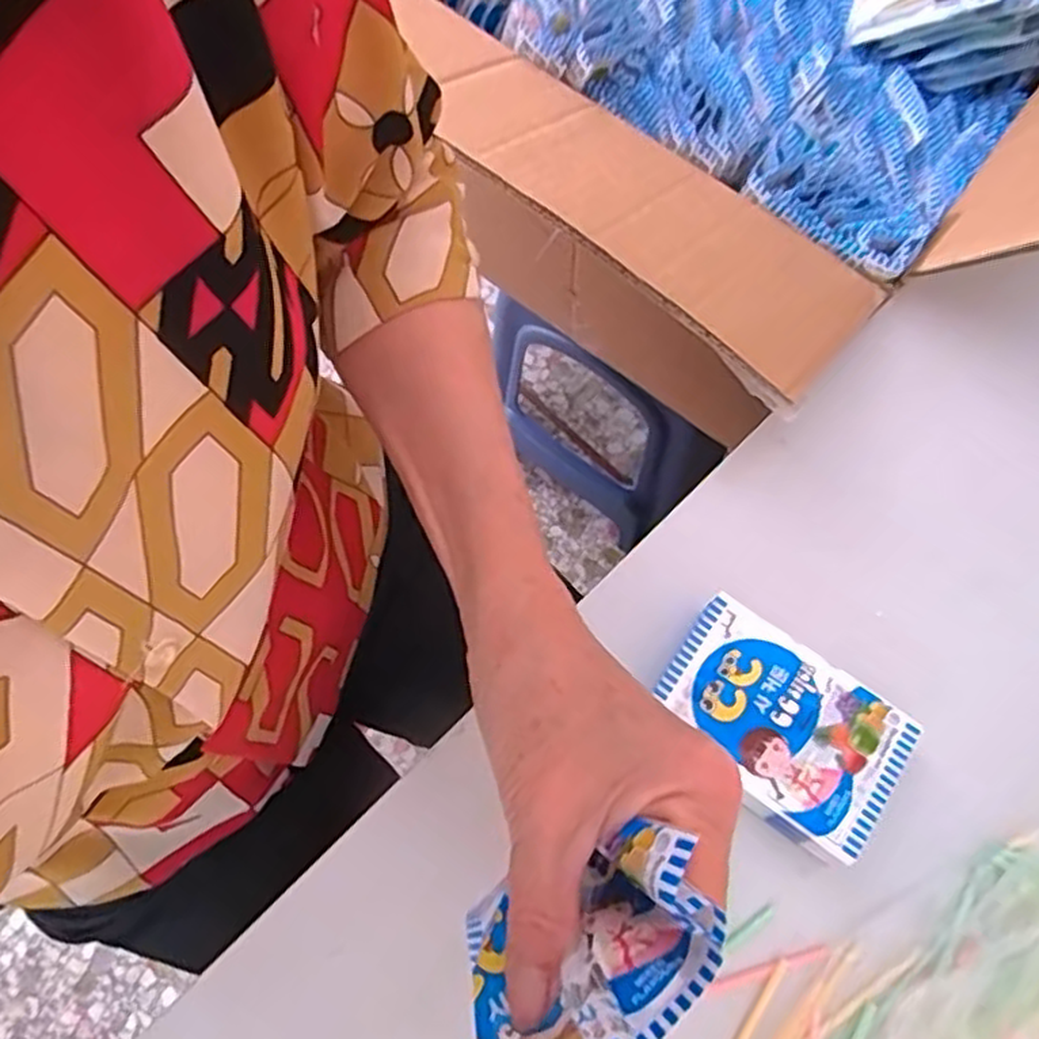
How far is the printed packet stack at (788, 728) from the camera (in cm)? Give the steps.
Endpoints: (669, 661), (887, 802)
Actual size ≈ 11.6 cm
Apparent size = √((887 − 669)² + (802 − 661)²) = 260 px
Focal length ≈ 790 px
Depth = focal length × actual size ÷ apparent size = 790 × 11.6 ÷ 260 = 35.2 cm
